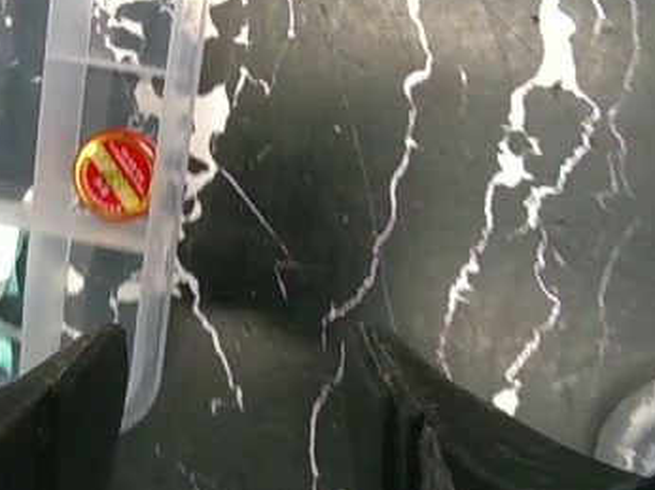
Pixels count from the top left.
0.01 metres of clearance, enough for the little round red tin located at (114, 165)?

Nope

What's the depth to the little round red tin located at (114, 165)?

About 0.206 metres

